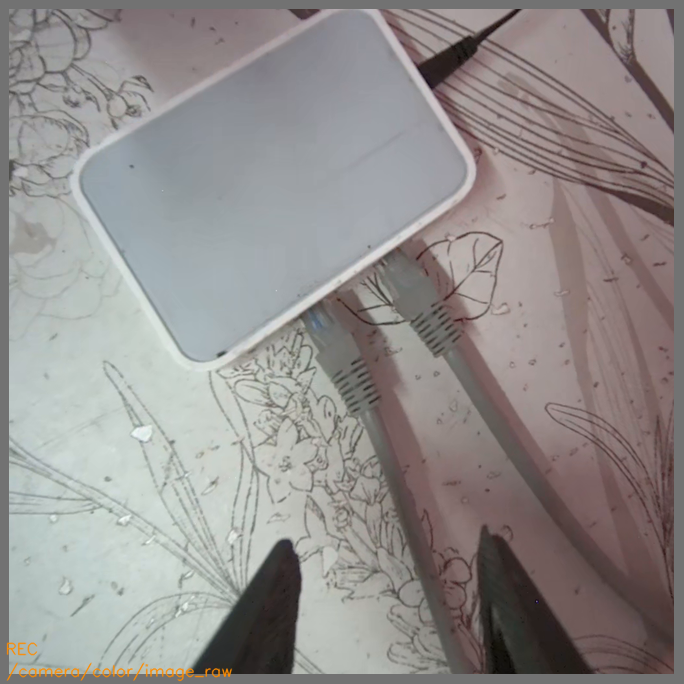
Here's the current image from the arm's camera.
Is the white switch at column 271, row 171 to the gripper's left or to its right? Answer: Left.
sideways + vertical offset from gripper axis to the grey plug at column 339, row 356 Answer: Left by 1.3 cm / up by 1.5 cm.
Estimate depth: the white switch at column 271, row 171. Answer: Roughly 12.8 cm.
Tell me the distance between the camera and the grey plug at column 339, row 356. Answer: Roughly 13.7 cm.
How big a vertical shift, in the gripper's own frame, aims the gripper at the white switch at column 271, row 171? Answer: Up by 6.5 cm.
